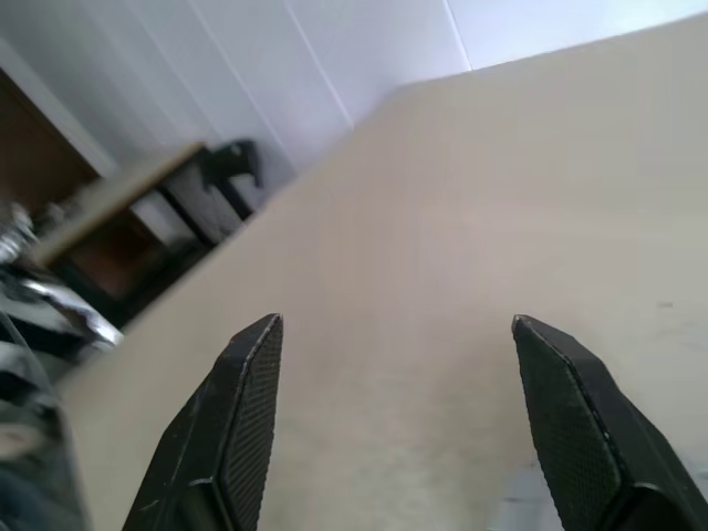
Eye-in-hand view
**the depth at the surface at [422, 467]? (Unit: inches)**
about 9.4 inches

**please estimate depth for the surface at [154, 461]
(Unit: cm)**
about 6.5 centimetres

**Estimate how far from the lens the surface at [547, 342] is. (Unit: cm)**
about 8.9 centimetres

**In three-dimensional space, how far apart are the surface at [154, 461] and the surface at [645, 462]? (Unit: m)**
about 0.073 metres

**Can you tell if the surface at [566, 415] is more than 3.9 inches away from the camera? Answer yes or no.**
no

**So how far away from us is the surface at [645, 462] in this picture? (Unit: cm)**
about 6.3 centimetres

